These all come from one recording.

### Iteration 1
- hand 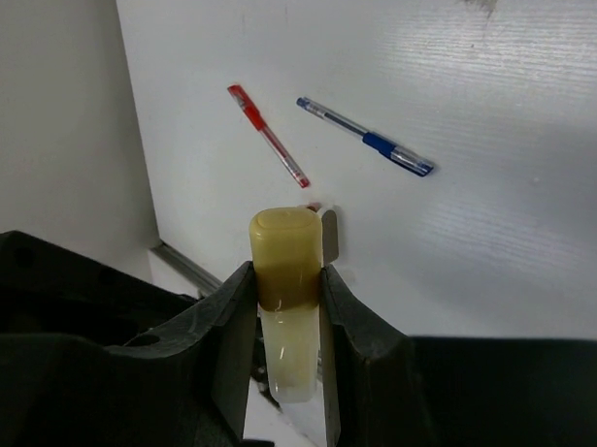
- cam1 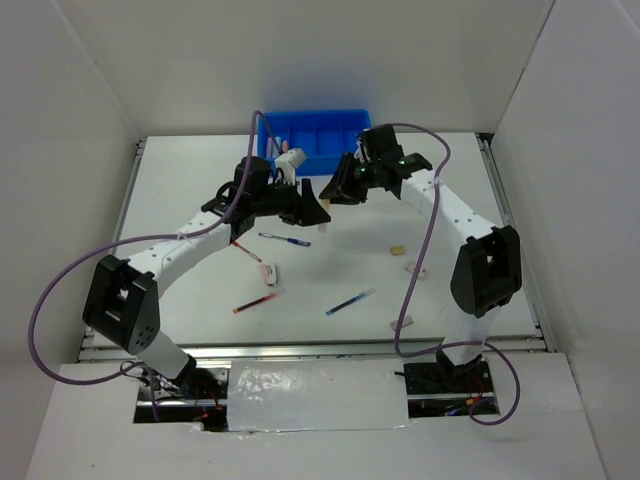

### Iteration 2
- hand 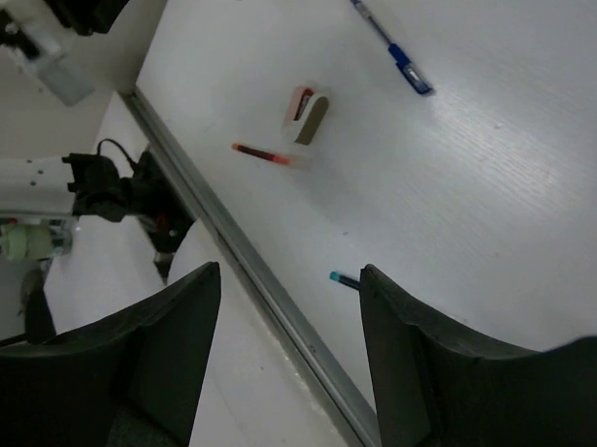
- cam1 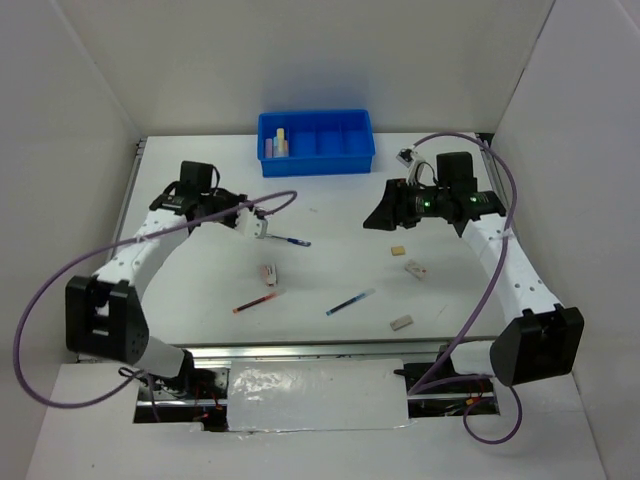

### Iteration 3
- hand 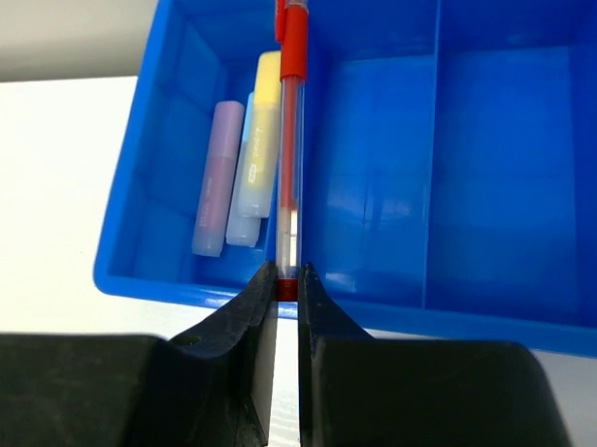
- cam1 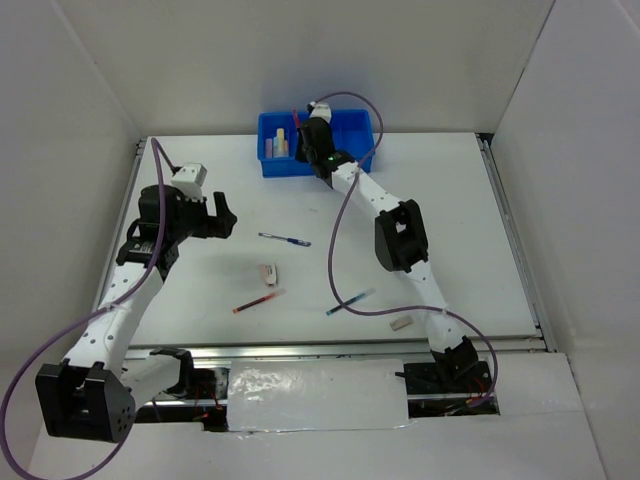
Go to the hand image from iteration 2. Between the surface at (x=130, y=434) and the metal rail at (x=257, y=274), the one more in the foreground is the surface at (x=130, y=434).
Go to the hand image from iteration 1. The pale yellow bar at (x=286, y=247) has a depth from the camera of 125 mm.
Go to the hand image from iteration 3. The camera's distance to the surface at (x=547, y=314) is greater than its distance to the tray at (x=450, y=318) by 54 mm.
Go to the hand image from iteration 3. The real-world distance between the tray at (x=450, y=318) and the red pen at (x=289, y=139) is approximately 96 mm.
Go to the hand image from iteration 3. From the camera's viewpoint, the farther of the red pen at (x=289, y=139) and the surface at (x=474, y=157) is the surface at (x=474, y=157).
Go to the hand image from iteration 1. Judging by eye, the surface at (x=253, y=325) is 125 mm from the camera.
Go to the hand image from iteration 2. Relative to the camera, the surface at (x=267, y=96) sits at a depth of 493 mm.
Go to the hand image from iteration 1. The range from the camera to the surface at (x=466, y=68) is 255 mm.
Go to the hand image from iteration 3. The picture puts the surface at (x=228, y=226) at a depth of 262 mm.
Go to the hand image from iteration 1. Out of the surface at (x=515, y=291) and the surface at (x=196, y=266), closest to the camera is the surface at (x=515, y=291).
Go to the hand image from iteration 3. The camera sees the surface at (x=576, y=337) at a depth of 137 mm.
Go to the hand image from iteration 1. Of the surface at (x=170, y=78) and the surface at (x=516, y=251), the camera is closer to the surface at (x=516, y=251).
